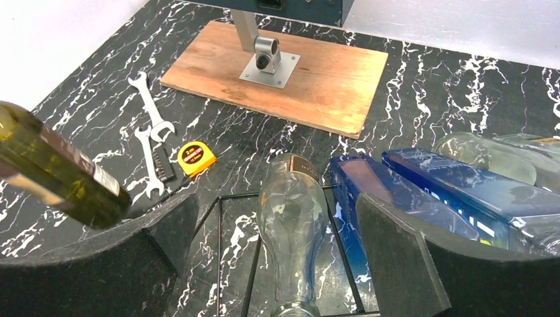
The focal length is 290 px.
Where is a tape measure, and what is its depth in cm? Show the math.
Location: (195, 158)
Endpoints: (181, 166), (207, 147)
Size in pixels = sqrt((207 - 181)^2 + (166 - 147)^2) = 32 px
True size: about 5.5 cm
Depth = focal length * true size / size in pixels = 290 * 5.5 / 32 = 49.8 cm
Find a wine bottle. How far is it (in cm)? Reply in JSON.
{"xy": [45, 168], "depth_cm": 32.9}
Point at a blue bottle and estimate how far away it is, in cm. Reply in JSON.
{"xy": [510, 209], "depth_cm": 19.0}
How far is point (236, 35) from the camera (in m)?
0.672
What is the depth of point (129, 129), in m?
0.575
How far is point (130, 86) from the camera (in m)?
0.640
